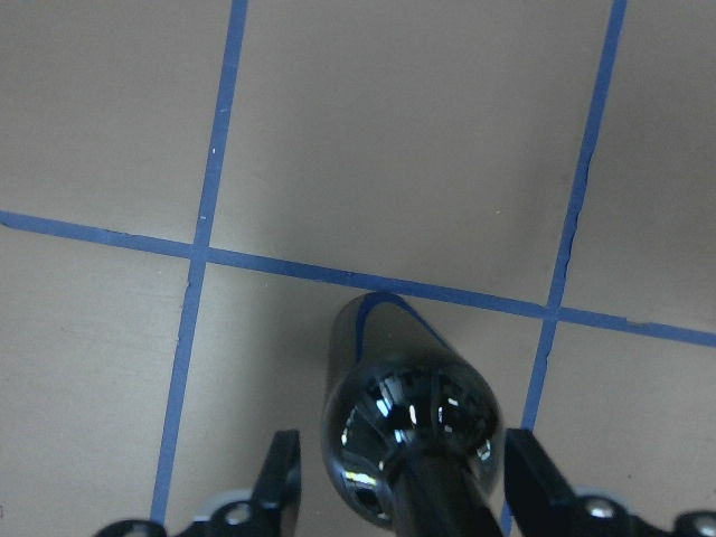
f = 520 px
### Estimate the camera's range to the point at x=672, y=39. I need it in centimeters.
34.5

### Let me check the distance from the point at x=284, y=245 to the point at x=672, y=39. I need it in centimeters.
29.4

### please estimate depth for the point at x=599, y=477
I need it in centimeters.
37.1

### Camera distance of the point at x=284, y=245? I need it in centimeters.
34.2

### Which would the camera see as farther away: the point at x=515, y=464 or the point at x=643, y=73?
point at x=643, y=73

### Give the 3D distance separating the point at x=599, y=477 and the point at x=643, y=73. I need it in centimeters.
28.3

